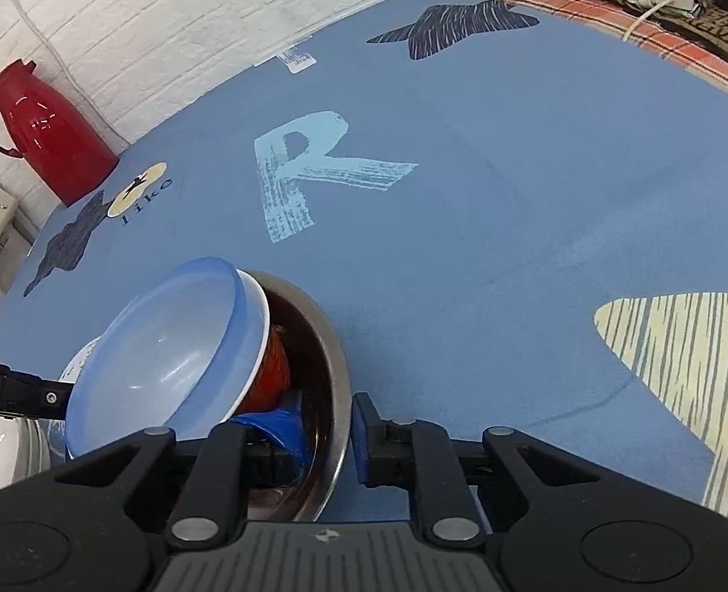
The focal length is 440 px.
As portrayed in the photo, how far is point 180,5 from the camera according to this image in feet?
2.010

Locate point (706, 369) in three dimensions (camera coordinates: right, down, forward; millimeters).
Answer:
(142, 30, 141)

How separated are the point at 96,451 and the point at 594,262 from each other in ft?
0.692

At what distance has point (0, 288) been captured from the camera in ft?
2.171

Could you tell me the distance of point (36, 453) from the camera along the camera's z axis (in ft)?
0.717

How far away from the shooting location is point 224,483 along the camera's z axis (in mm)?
68

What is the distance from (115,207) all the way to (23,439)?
15.85 inches

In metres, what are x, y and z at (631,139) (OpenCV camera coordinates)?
(0.172, -0.097, 0.233)

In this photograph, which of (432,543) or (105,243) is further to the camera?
(105,243)

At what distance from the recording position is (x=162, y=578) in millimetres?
43

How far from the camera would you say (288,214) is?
1.064 feet

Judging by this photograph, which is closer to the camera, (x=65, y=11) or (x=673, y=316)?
(x=673, y=316)

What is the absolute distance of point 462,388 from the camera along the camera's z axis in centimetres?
18.6

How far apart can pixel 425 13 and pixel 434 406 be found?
0.578m

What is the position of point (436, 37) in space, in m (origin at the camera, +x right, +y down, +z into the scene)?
(0.090, -0.299, 0.453)

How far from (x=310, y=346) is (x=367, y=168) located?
8.33 inches

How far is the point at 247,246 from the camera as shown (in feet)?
1.048

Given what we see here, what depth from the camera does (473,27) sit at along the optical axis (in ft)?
1.440

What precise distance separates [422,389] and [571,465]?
0.121 meters

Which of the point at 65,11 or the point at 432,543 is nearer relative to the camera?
the point at 432,543

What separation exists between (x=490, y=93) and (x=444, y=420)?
271 millimetres

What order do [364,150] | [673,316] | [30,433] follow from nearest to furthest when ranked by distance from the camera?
[673,316] < [30,433] < [364,150]

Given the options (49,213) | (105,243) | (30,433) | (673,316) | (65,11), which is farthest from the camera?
(49,213)
